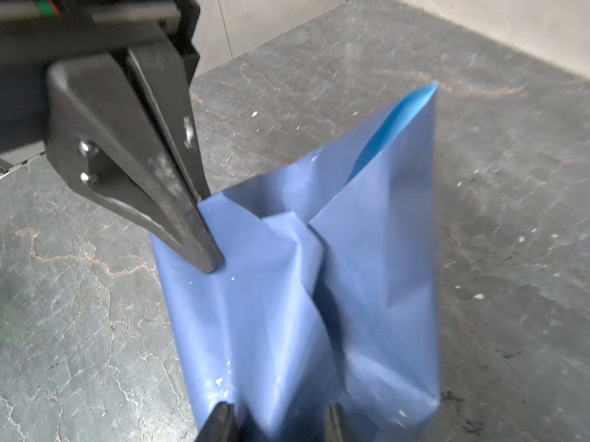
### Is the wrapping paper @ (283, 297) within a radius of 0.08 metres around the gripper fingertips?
yes

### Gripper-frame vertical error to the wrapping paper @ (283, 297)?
0.031 metres up

